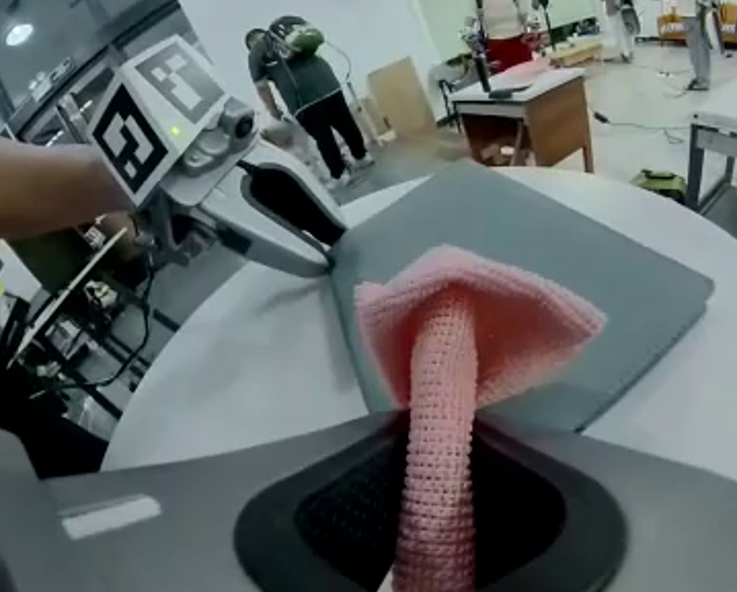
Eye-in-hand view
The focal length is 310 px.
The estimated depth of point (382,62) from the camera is 308.2 cm.
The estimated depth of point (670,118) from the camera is 157.0 cm.
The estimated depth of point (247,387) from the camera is 23.4 cm.
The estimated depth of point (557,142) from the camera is 115.7 cm.
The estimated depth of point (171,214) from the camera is 20.2 cm.
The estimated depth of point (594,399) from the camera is 9.6 cm.
